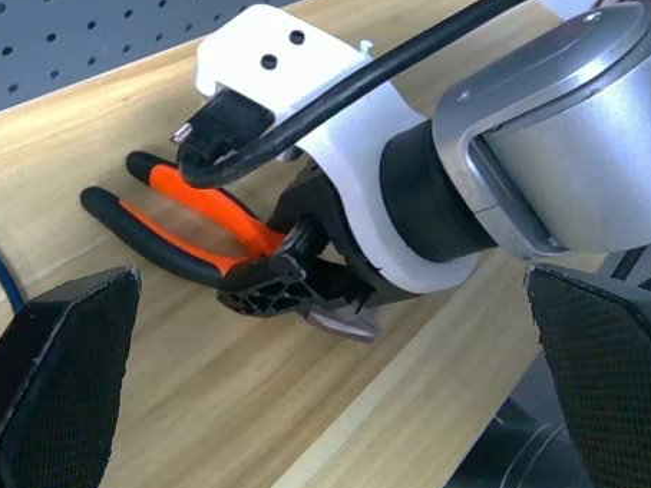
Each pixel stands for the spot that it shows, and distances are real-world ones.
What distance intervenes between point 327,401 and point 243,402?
0.135 feet

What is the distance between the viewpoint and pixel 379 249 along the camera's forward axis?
190 mm

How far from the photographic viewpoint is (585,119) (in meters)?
0.129

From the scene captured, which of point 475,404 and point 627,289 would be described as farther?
point 475,404

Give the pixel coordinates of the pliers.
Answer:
(225,216)

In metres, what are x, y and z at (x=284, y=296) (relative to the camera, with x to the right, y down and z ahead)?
(-0.018, 0.022, 0.237)

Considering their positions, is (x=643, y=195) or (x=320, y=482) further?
(x=320, y=482)

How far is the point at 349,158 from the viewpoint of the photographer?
18.1cm

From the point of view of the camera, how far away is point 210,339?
26.7 centimetres

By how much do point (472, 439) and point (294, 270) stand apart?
0.141 meters

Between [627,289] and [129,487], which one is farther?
[129,487]

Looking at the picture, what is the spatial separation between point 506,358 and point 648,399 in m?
0.259

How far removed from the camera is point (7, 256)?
0.254m

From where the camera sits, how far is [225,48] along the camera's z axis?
18.2 centimetres

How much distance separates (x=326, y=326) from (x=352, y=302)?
0.034 m

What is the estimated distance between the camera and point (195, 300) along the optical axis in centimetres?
27.5

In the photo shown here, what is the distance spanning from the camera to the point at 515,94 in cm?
13.9

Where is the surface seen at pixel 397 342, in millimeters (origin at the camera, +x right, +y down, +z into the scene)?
(37, 52, 303)
